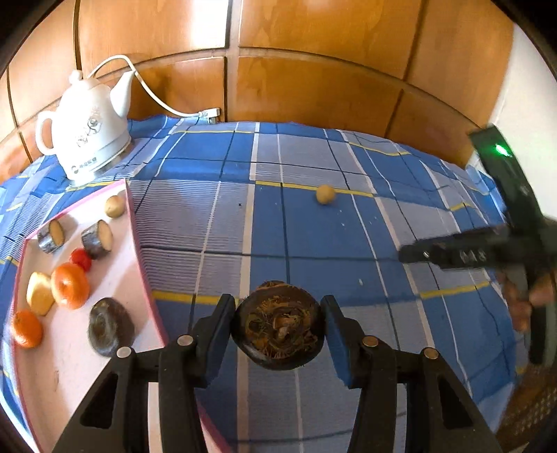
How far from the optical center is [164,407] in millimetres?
41

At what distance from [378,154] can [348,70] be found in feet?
0.642

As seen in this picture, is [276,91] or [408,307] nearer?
[408,307]

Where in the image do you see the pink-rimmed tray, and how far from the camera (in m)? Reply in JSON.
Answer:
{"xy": [126, 267], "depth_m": 0.163}

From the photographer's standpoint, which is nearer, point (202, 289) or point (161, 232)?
point (202, 289)

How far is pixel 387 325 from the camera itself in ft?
0.534

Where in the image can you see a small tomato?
(82, 259)

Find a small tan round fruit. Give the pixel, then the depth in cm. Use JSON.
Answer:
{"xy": [325, 193], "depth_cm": 24.3}

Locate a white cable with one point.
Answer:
[153,96]

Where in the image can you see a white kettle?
(90, 132)

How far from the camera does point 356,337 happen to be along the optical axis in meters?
0.077

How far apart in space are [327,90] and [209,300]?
1.478ft

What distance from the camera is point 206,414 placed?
0.104 meters

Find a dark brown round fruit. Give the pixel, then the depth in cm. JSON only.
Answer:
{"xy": [278, 331], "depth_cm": 9.1}

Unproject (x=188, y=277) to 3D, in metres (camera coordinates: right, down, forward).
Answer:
(-0.075, 0.029, 0.171)

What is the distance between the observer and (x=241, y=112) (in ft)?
1.302

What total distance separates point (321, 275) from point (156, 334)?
14.9cm

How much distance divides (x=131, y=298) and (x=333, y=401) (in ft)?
0.588

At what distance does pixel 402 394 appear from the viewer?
12.2 cm

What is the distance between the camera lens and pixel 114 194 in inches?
7.75

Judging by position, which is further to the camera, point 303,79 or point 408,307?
point 303,79

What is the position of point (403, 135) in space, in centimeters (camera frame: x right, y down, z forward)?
(33.3, -28.2, 43.5)

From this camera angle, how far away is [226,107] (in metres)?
0.386
